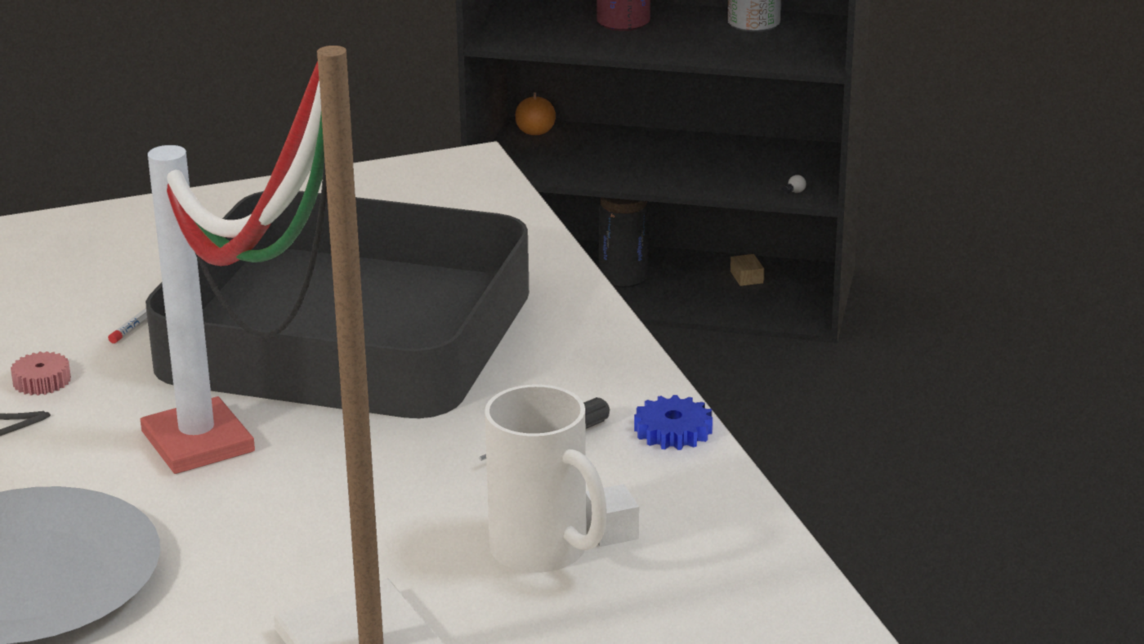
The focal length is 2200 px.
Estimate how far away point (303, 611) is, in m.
1.44
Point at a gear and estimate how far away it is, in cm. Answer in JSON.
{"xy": [40, 373], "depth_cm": 171.8}
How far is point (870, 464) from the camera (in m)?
2.85
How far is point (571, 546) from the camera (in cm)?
150.1
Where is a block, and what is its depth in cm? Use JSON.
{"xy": [617, 516], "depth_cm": 151.9}
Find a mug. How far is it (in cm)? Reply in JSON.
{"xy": [540, 479], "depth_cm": 146.4}
